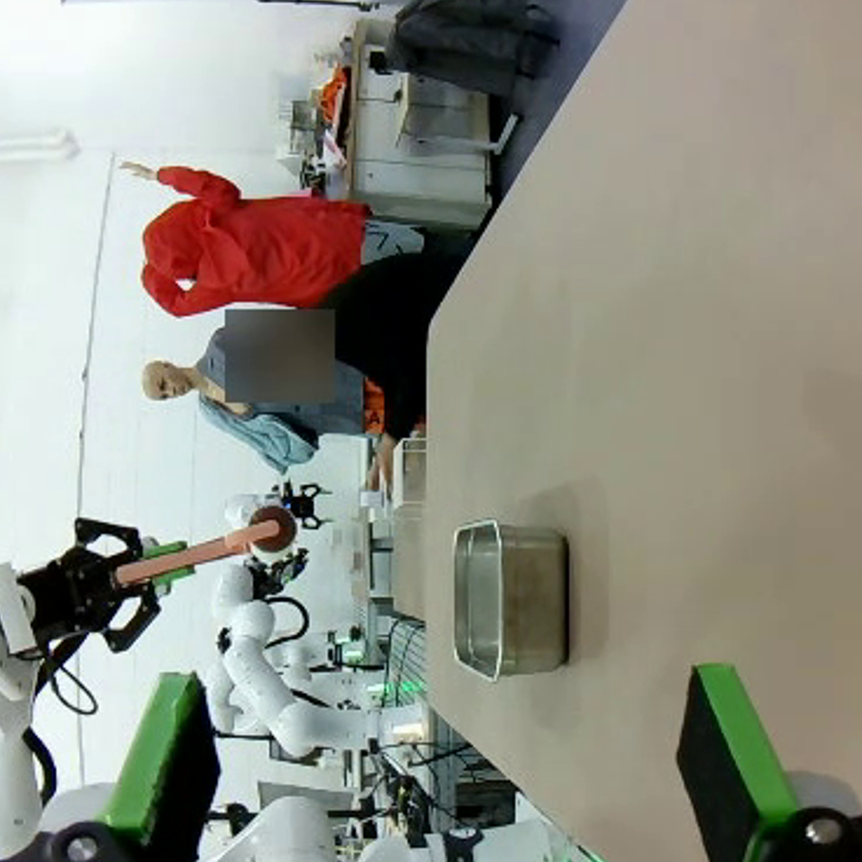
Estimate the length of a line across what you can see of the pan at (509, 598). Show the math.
Real size ≈ 11.2 cm
Edges: (510, 525), (510, 675)
Size in pixels = 675 - 525 = 150 px
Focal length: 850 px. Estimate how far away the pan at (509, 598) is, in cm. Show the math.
Distance from the camera = focal length × real size / size in pixels = 850 × 11.2 / 150 = 63.5 cm
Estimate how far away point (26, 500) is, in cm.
438.5
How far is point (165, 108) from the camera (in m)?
4.23
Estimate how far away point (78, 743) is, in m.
4.36
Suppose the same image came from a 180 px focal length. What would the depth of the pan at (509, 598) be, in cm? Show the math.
Distance from the camera = focal length × real size / size in pixels = 180 × 11.2 / 150 = 13.4 cm
